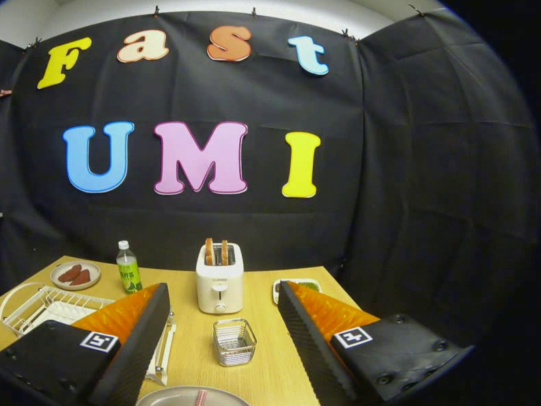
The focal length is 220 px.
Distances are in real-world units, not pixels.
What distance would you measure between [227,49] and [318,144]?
60.9 centimetres

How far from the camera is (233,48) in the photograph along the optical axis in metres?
0.719

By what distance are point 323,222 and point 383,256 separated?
346 mm

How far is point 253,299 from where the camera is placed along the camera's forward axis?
622 mm

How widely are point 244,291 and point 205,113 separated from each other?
2.394ft

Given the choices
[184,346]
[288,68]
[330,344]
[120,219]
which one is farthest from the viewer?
[288,68]

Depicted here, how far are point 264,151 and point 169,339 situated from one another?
774 millimetres

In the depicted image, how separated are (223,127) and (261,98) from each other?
0.211m

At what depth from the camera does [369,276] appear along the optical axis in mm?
953

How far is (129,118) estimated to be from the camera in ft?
2.140

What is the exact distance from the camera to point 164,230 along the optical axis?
0.781 m

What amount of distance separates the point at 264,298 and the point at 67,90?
1.199 m

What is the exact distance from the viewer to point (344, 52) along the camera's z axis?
2.891 feet

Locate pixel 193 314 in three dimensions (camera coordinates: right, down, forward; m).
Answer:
(-0.191, 0.353, 0.512)

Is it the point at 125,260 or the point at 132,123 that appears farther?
the point at 132,123

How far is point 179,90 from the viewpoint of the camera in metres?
0.693

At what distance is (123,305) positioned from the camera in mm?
92

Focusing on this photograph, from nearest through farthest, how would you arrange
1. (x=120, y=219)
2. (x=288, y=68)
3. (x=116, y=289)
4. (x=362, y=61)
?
(x=116, y=289), (x=120, y=219), (x=288, y=68), (x=362, y=61)

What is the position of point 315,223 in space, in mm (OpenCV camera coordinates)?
(206, 106, 989)

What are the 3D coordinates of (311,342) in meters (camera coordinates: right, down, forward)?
(0.023, 0.073, 0.083)

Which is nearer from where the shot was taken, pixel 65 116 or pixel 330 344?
pixel 330 344

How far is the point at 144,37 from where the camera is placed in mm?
580

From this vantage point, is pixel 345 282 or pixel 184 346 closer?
pixel 184 346
